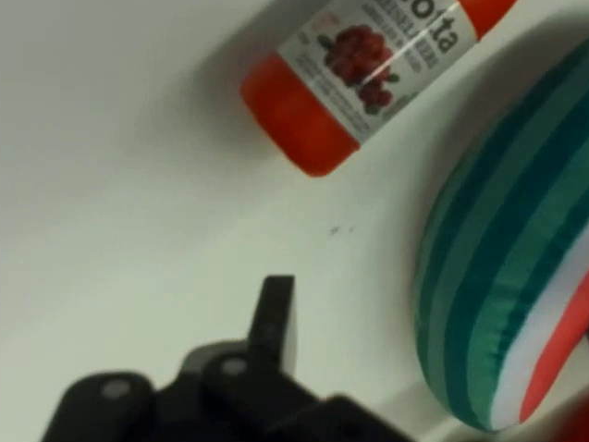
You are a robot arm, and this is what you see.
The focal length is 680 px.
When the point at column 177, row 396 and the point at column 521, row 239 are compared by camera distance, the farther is the point at column 521, row 239.
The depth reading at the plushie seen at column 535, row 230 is 16.8 cm.
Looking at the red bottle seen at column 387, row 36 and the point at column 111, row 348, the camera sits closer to the red bottle seen at column 387, row 36.
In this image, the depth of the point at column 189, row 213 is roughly 19.5 cm.
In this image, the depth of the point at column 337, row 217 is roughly 20.4 cm.
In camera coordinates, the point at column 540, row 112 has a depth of 17.3 cm.
